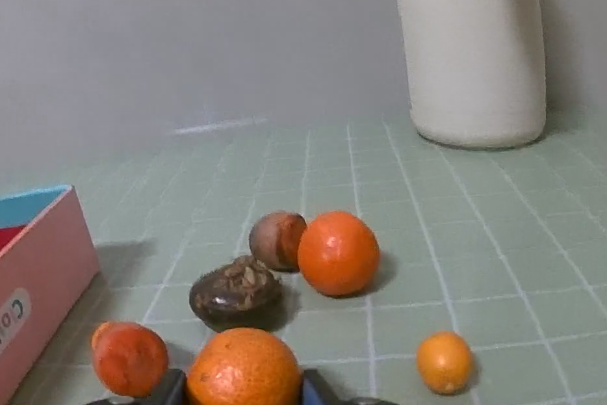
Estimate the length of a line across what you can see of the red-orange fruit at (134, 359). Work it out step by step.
Real span ≈ 3.1 cm
Opposite edges: (91, 359), (169, 359)
Span in the image = 169 - 91 = 78 px
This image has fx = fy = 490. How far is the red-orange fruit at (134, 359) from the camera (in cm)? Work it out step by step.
Depth = focal length * real span / span in the image = 490 * 3.1 / 78 = 19.5 cm
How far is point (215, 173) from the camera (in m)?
0.420
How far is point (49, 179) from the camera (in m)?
0.534
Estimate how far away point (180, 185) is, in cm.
40.9
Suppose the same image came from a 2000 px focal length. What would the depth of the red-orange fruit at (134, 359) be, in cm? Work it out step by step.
Depth = focal length * real span / span in the image = 2000 * 3.1 / 78 = 79.5 cm
